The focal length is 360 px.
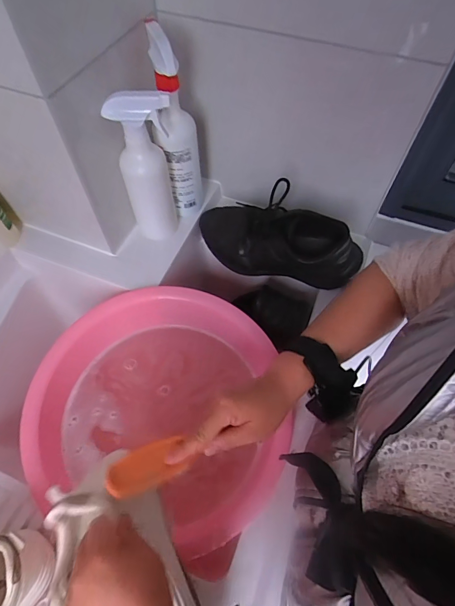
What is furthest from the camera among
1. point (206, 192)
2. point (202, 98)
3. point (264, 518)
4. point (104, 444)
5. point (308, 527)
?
point (206, 192)

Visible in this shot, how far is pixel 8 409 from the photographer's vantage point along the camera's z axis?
604 mm

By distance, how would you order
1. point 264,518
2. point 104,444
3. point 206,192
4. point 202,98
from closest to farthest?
point 264,518
point 104,444
point 202,98
point 206,192

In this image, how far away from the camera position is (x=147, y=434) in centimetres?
52.5

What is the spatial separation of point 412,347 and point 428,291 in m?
0.131

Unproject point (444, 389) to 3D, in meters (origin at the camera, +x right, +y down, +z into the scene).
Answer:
(0.125, 0.050, 0.205)

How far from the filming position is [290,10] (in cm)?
41.7

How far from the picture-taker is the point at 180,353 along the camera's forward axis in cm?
58.3

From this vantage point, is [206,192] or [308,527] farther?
[206,192]

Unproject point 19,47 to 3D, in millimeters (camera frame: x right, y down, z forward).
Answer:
(-195, -240, 334)

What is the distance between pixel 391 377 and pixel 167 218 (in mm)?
458

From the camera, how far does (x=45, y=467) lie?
46.0 centimetres

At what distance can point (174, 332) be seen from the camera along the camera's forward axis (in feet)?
1.986

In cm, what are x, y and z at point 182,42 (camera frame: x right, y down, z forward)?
(-6.6, -38.3, 52.2)

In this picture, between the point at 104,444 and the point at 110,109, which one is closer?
the point at 110,109

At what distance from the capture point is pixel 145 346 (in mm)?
592

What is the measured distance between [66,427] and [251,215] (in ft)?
1.460

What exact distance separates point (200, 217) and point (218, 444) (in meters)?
0.421

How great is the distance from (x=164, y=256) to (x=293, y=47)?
0.367m

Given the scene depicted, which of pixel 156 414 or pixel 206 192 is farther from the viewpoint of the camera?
pixel 206 192

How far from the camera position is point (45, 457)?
0.468m

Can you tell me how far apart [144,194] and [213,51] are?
0.744 ft

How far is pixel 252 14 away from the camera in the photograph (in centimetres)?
44.2
